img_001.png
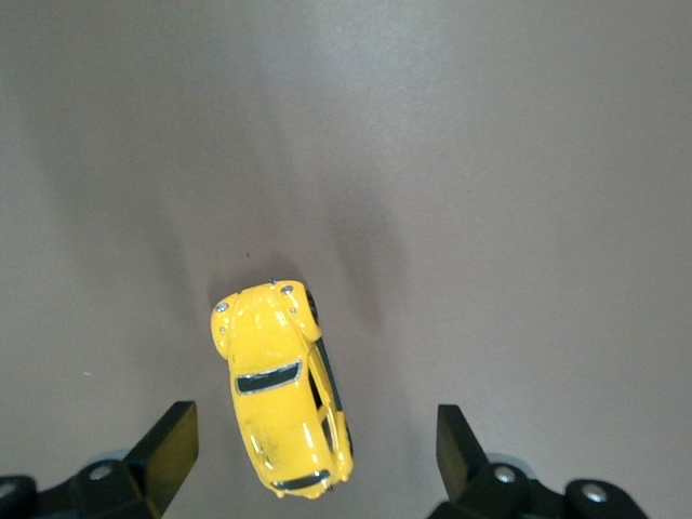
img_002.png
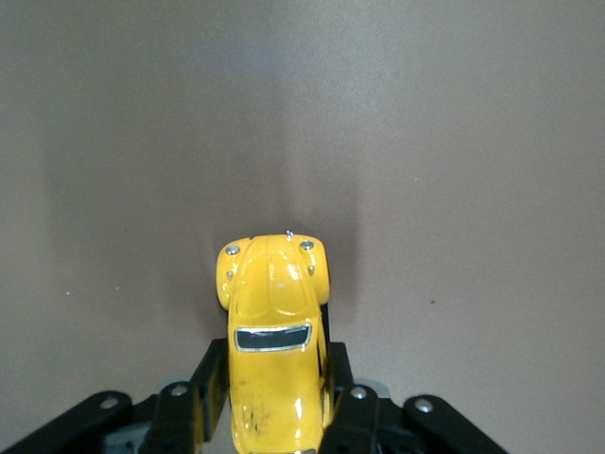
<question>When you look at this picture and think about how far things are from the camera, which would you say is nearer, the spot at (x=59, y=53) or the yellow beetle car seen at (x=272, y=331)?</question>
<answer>Going with the yellow beetle car seen at (x=272, y=331).</answer>
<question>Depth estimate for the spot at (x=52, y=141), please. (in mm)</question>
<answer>159 mm, roughly.</answer>
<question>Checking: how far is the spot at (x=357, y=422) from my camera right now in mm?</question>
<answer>99 mm from the camera.</answer>
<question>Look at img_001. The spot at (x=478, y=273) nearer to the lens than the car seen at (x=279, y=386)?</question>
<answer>No.</answer>
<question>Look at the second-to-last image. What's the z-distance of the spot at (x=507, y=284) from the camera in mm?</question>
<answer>The spot at (x=507, y=284) sits about 208 mm away.</answer>
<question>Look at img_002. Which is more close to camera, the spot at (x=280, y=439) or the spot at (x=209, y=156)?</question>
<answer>The spot at (x=280, y=439), I think.</answer>
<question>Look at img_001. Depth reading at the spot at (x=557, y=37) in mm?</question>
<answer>About 199 mm.</answer>
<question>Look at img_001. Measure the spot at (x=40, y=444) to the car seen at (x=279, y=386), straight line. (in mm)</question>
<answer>My estimate is 140 mm.</answer>
